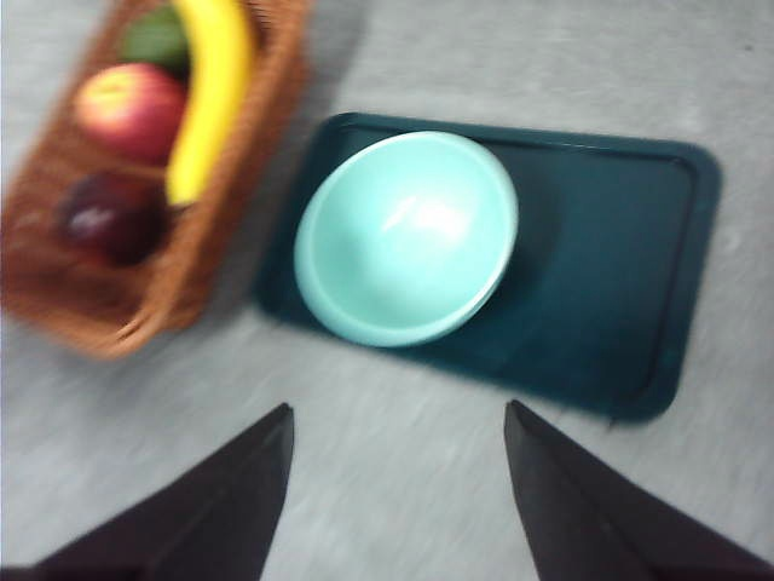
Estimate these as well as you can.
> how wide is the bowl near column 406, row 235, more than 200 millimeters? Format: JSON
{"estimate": false}
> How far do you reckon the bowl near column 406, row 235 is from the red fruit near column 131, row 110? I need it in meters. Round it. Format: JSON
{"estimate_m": 0.22}
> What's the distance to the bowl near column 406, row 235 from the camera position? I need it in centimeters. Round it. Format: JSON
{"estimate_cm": 35}
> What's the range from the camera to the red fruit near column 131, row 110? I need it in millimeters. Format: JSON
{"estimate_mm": 388}
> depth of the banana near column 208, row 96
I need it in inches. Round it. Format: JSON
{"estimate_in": 15}
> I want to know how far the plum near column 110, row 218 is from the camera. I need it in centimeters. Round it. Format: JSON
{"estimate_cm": 37}
